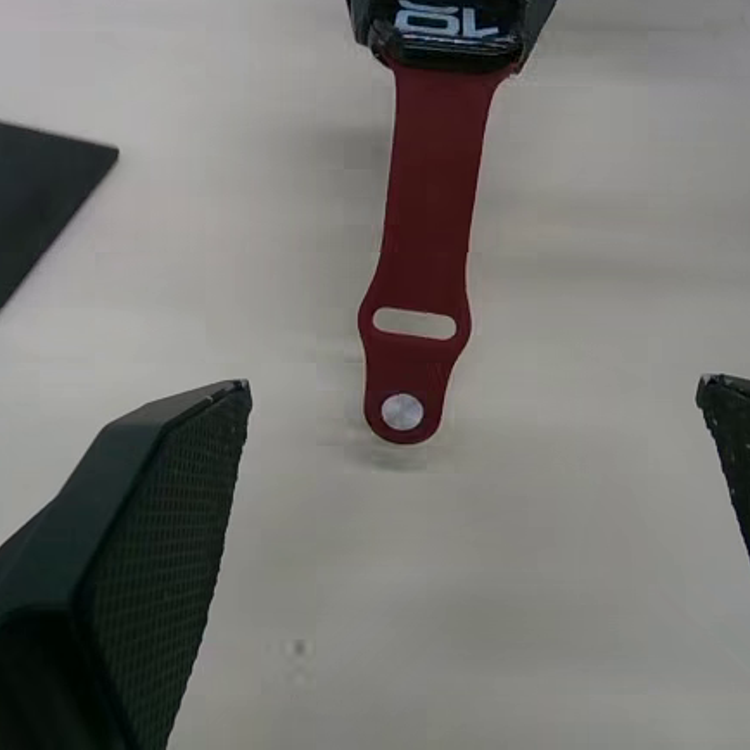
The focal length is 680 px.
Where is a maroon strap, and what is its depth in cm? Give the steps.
Position in the image: (439, 106)
Edges: (401, 443), (450, 73)
Size in pixels = √((450 - 401)² + (443 - 73)²) = 373 px
Actual size ≈ 8.8 cm
Distance = focal length · actual size / size in pixels = 680 · 8.8 / 373 = 16.0 cm
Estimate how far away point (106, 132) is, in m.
0.26
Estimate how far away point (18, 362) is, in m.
0.20
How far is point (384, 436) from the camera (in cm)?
17.1
